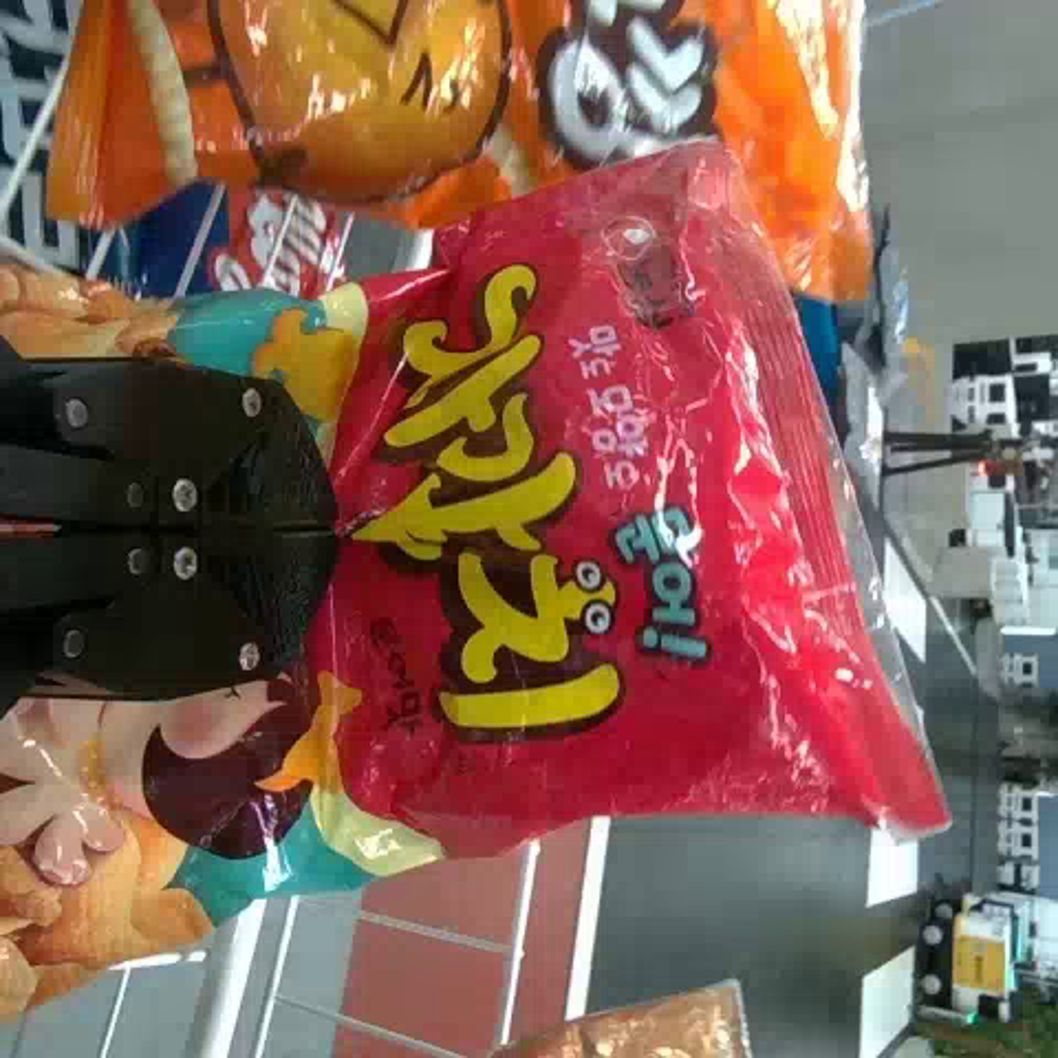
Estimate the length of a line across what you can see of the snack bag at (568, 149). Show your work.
True size ≈ 22.5 cm
Endpoints: (56, 149), (860, 149)
Size in pixels = 860 - 56 = 804 px
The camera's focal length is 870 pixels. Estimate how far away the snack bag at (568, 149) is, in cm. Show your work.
Distance from the camera = focal length · true size / size in pixels = 870 · 22.5 / 804 = 24.3 cm
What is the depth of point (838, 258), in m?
0.272
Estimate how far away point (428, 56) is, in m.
0.223
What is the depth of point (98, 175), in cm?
22.2
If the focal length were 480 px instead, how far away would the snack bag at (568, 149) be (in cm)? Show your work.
Distance from the camera = focal length · true size / size in pixels = 480 · 22.5 / 804 = 13.4 cm
